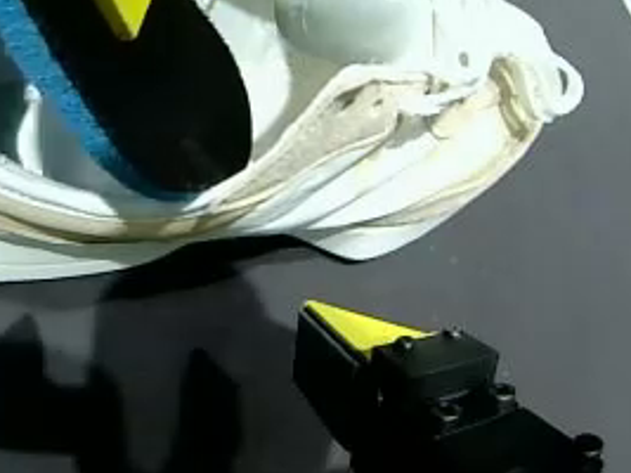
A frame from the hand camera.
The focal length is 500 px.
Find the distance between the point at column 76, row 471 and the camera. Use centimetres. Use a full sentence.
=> The z-distance from the camera to the point at column 76, row 471 is 16.7 centimeters.
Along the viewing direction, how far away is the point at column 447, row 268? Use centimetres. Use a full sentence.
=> The distance between the lens and the point at column 447, row 268 is 23.9 centimeters.
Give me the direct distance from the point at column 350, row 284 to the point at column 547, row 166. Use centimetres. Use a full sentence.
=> Going straight from the point at column 350, row 284 to the point at column 547, row 166 covers 15.0 centimeters.
